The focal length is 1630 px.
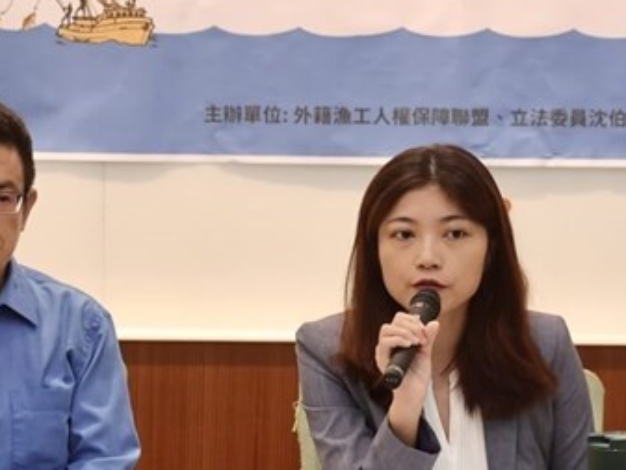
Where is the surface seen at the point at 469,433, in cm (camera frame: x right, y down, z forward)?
(27, 35, 284)

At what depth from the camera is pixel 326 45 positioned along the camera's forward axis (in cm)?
400

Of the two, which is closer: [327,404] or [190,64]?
[327,404]

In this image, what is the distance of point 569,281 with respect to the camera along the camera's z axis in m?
4.02

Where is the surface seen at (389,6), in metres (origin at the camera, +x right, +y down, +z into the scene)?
(0.18, -0.56, 3.97)

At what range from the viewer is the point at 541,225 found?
13.2 feet

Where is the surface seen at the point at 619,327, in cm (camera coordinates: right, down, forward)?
(76, 23, 402)

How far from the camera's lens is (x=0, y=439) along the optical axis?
118 inches

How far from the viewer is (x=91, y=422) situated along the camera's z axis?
302 cm

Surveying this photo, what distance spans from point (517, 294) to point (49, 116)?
62.2 inches

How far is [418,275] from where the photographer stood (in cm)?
279

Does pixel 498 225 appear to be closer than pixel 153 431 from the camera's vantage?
Yes

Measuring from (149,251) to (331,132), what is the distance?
539mm

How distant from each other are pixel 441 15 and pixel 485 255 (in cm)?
122

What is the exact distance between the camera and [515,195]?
4.01 metres

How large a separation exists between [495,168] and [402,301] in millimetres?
1215

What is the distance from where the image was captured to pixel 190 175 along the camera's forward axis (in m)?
4.06

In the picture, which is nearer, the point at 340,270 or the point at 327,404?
the point at 327,404

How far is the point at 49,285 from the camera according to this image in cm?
312

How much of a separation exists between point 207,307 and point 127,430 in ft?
3.50

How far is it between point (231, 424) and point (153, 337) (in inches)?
11.2
